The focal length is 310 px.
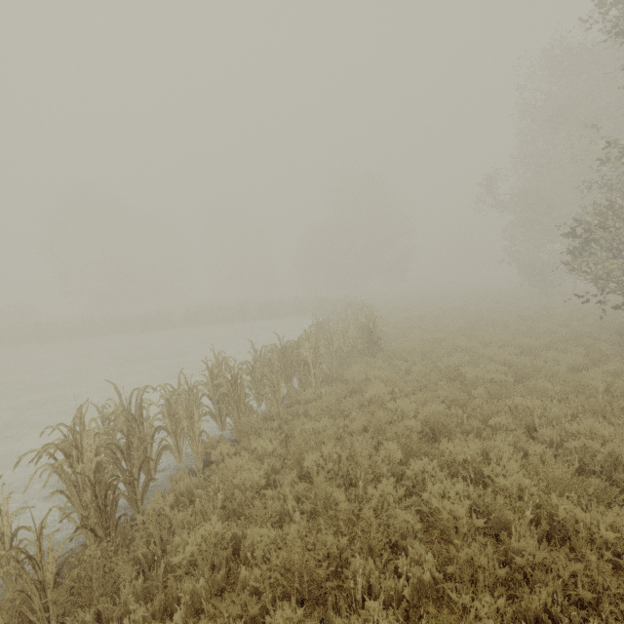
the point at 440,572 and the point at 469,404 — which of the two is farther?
the point at 469,404

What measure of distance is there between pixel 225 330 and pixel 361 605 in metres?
24.4

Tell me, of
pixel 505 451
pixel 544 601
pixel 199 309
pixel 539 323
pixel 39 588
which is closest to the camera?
pixel 544 601

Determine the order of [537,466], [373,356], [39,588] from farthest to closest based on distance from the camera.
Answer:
[373,356]
[537,466]
[39,588]

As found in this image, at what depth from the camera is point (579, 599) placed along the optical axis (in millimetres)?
3193

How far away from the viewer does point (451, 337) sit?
14.1 meters

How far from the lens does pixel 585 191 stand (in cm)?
2398

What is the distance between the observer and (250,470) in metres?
5.08

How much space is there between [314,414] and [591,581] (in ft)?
17.5

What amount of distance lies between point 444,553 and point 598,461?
3297 mm

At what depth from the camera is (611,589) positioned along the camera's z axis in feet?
9.39

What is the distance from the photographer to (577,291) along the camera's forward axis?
26.6 metres

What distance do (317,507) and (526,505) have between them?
2804 millimetres

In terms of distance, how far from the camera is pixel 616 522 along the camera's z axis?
11.9 ft

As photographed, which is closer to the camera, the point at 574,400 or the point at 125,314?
the point at 574,400

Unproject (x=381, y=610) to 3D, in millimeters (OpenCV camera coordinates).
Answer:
(682, 2922, 3051)

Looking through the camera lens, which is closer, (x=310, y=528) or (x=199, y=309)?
(x=310, y=528)

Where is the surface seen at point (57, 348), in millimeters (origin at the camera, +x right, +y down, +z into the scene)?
(-19204, 2754, 23500)

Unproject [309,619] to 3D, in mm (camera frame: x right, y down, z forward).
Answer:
(-25, 3172, 3217)

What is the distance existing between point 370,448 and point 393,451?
0.67 m

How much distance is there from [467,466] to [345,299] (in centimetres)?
2021
